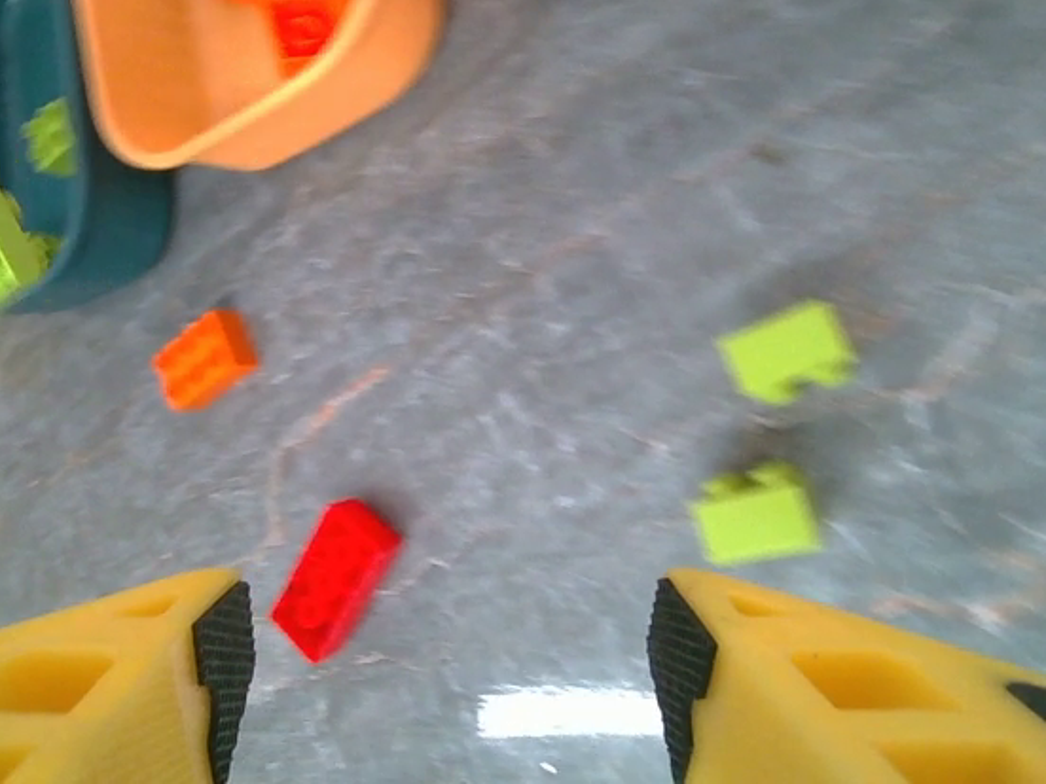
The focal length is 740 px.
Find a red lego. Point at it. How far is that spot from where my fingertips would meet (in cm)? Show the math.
Where the fingertips would meet: at (450, 601), depth ≈ 9.3 cm
Red lego: at (336, 578), depth ≈ 31.3 cm
Forward = object depth − fingertip depth = 31.3 − 9.3 = 22.0 cm
Right of the fingertips ≈ -4.7 cm
Down from the fingertips ≈ 7.3 cm
Straight-line distance = √(forward² + right² + down²) = √(22.0² + (-4.7)² + 7.3²) = 23.7 cm
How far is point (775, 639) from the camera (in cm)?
7.0
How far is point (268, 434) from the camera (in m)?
0.363
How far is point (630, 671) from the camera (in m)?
0.269
